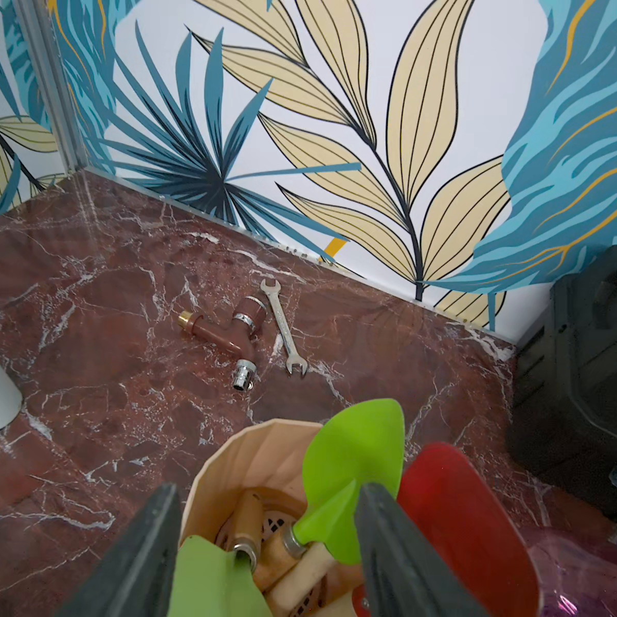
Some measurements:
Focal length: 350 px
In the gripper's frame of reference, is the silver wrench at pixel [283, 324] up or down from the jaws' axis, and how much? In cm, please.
Down by 13.6 cm.
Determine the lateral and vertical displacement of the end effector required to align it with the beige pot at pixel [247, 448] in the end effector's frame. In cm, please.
Left by 1.7 cm, down by 11.4 cm.
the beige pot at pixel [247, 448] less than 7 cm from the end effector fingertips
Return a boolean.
False
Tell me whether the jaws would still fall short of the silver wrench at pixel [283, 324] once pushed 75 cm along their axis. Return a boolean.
False
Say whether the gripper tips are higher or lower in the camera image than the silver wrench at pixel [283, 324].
Lower.
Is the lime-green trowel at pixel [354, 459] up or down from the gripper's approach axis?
Down.
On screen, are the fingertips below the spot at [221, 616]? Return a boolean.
False.
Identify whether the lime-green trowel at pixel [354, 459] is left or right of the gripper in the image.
Right.
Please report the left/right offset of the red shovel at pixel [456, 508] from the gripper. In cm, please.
Right by 8.3 cm.
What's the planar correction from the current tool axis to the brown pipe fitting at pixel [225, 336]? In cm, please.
Left by 5.3 cm, down by 12.7 cm.
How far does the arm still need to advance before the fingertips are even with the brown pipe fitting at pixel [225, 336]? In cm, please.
~28.8 cm.
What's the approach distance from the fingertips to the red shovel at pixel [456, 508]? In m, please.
~0.038 m.
